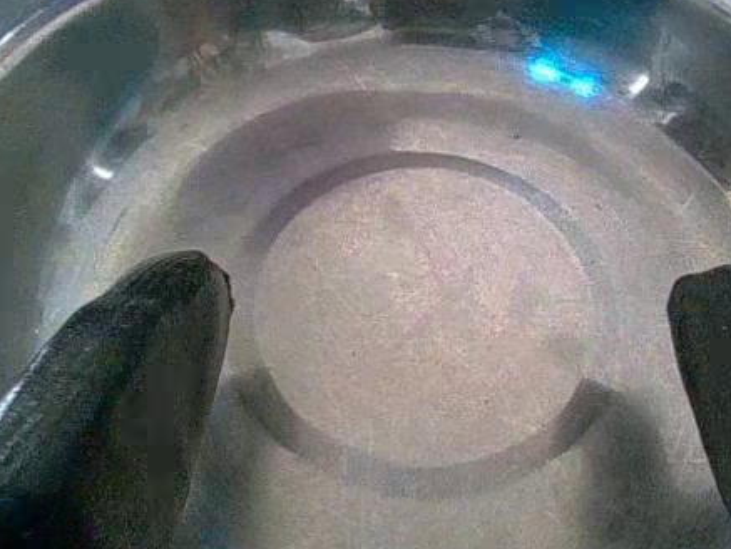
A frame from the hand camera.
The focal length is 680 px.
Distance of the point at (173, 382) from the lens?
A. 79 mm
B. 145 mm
A

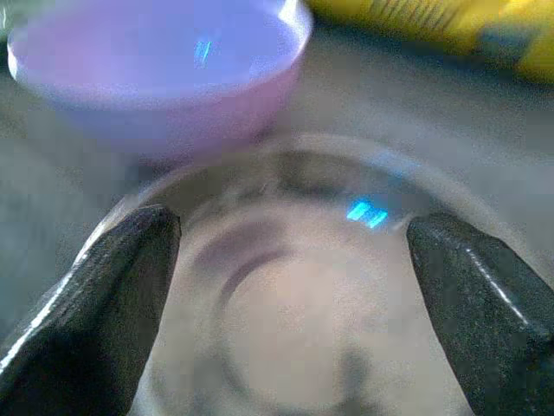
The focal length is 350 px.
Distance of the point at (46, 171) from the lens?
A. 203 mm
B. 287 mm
A

